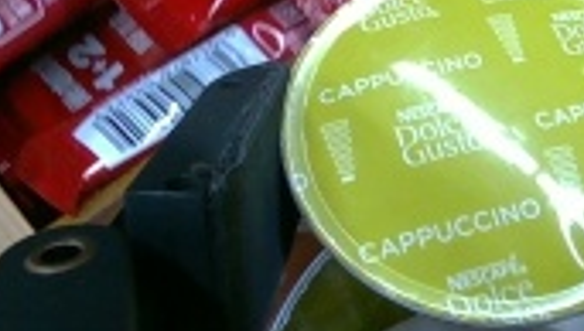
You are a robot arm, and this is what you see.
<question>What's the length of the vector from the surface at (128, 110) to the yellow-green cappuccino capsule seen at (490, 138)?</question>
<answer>~6.6 cm</answer>
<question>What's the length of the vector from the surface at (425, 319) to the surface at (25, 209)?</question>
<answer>~6.6 cm</answer>
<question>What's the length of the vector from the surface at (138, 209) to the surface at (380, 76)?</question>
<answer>~3.1 cm</answer>
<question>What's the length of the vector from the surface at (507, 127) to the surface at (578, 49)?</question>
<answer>~1.5 cm</answer>
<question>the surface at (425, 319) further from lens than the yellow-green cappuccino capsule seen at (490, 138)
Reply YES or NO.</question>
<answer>YES</answer>
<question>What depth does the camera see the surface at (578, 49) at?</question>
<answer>~8.5 cm</answer>
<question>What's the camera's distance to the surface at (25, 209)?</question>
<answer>~12.9 cm</answer>
